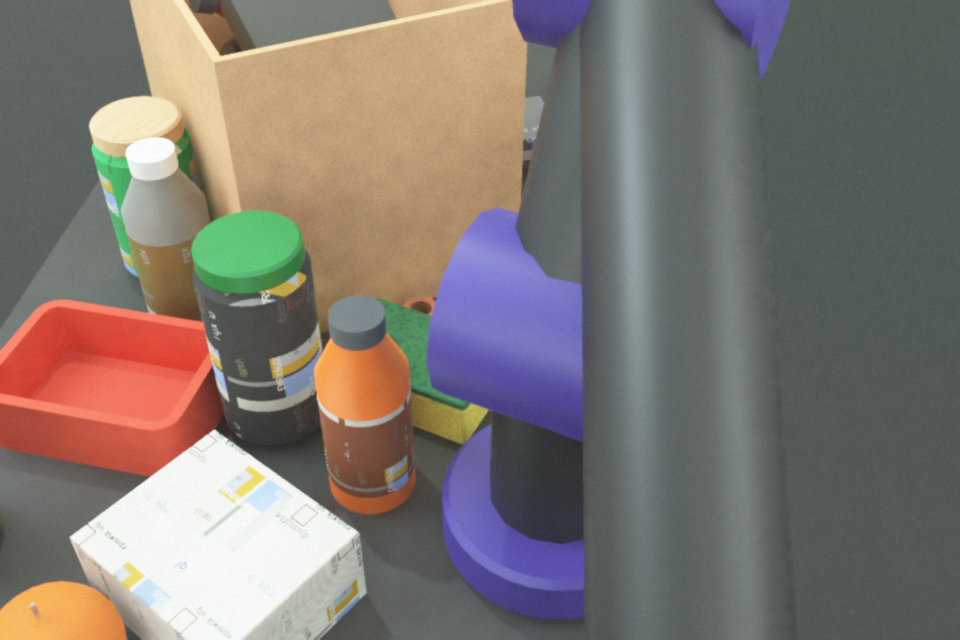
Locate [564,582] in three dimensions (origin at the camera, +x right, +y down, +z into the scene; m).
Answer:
(0.044, 0.137, 0.529)

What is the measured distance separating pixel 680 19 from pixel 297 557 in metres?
0.315

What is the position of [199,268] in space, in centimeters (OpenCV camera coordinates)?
(-15.5, -2.8, 55.9)

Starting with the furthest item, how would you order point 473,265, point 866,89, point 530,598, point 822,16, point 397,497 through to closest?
point 822,16 → point 866,89 → point 397,497 → point 530,598 → point 473,265

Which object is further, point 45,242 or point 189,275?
point 45,242

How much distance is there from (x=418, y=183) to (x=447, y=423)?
0.540 ft

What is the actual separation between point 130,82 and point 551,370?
233.2 centimetres

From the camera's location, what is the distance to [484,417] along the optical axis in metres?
0.663

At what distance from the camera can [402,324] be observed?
674mm

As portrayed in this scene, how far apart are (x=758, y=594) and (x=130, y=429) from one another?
0.396 metres

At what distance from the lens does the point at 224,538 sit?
521 mm

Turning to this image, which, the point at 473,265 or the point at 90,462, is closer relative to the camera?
the point at 473,265

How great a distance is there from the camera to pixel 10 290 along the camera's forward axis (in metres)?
1.911

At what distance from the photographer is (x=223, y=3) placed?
2.264 feet

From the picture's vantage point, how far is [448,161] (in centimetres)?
68.2

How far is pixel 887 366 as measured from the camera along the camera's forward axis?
1772mm

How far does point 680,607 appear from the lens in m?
0.334
